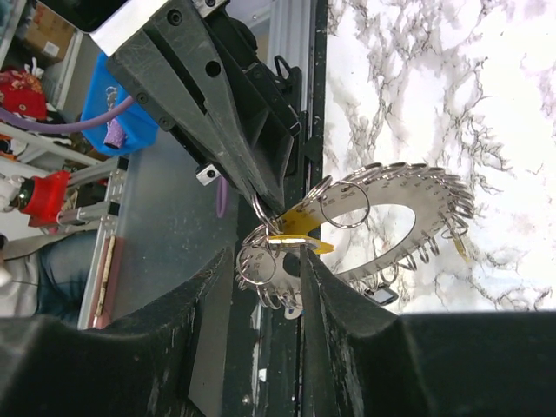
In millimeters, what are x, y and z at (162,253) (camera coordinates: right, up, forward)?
(-230, -84, 666)

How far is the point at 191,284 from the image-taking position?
10.3cm

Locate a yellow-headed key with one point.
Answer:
(295, 234)

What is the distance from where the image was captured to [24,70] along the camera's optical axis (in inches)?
70.36

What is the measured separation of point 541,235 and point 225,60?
13.30 inches

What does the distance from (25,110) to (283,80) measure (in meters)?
1.786

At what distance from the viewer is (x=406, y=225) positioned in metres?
0.410

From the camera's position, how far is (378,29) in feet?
1.684

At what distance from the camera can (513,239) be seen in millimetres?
343

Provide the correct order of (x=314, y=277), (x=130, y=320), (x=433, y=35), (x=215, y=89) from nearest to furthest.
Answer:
(x=130, y=320)
(x=314, y=277)
(x=215, y=89)
(x=433, y=35)

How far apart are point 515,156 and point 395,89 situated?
0.178 metres

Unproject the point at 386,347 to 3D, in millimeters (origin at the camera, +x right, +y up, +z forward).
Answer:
(12, -16, 38)

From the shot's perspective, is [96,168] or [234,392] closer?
[234,392]

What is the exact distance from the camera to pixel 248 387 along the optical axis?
1.558 ft

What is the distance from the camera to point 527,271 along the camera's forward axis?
1.082 feet

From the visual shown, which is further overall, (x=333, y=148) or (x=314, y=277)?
(x=333, y=148)

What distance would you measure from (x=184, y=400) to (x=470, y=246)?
1.215 feet

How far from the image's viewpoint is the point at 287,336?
465 mm
